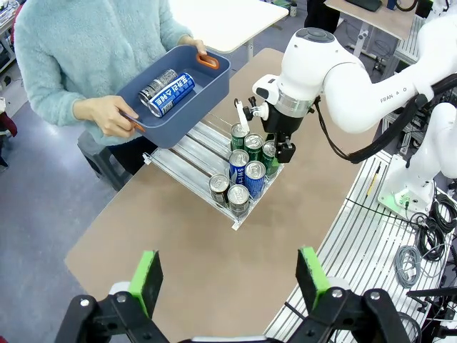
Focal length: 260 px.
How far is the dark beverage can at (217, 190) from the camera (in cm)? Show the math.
Actual size ≈ 4.4 cm
Endpoints: (210, 190), (228, 190)
Size in the image = 228 - 210 = 18 px
Distance from the camera = focal length * actual size / size in the image = 260 * 4.4 / 18 = 63.6 cm
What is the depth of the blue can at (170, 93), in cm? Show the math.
Actual size ≈ 5.1 cm
Endpoints: (165, 87), (178, 102)
Size in the image = sqrt((178 - 165)^2 + (102 - 87)^2) = 20 px
Distance from the camera = focal length * actual size / size in the image = 260 * 5.1 / 20 = 66.3 cm
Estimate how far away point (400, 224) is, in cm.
80.2
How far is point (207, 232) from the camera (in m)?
0.704
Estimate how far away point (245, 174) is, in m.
0.630
